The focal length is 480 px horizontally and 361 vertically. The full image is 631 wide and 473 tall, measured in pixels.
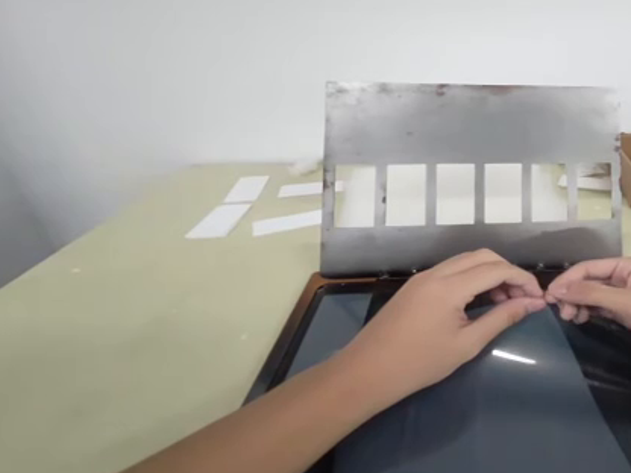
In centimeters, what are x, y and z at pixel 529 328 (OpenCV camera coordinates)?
(15.2, 10.1, 38.0)

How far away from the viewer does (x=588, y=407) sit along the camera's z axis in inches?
13.29

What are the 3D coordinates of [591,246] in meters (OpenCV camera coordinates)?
(0.251, 0.031, 0.447)

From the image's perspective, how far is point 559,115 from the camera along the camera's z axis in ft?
1.362

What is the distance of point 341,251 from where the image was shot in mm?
510

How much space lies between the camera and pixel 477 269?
13.46 inches

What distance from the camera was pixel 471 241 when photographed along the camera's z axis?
48.2cm

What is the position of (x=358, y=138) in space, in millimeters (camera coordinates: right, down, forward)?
(28, -116, 478)

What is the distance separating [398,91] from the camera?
0.456 meters

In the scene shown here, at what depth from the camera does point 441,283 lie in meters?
0.341

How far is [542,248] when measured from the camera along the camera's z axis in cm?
45.9

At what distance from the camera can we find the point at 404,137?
18.33 inches

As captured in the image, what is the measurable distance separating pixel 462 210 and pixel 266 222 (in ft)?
0.875
